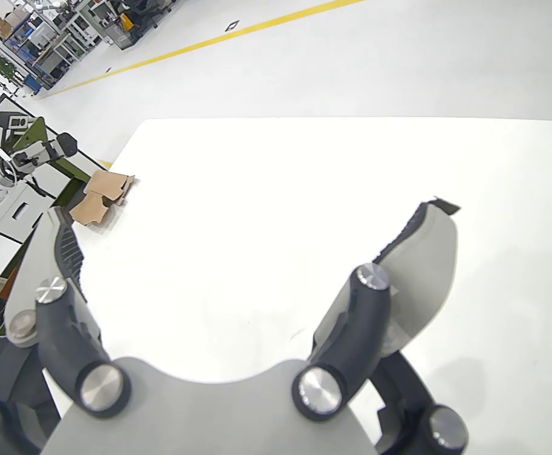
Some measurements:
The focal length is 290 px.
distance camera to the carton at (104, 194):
625 mm
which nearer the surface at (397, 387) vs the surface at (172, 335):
the surface at (397, 387)
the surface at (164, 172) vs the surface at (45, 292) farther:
the surface at (164, 172)
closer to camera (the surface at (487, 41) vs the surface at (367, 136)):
the surface at (367, 136)
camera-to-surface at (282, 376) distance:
68 mm
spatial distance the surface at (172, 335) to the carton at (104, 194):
411 mm
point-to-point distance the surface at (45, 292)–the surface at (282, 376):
65 mm
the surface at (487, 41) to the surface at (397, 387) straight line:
1526 mm
